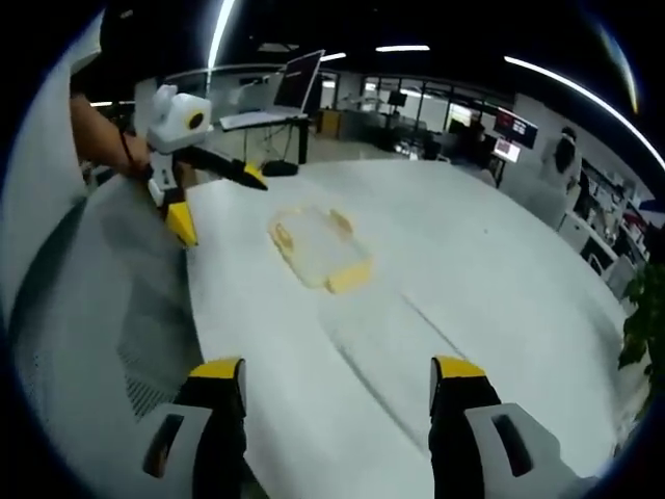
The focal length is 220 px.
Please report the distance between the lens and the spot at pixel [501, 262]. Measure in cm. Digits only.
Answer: 35.6
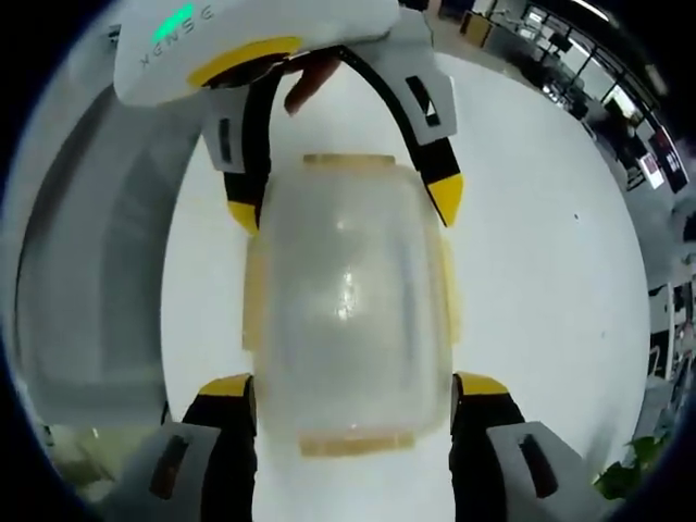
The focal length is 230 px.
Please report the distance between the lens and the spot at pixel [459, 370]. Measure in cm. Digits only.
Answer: 17.5
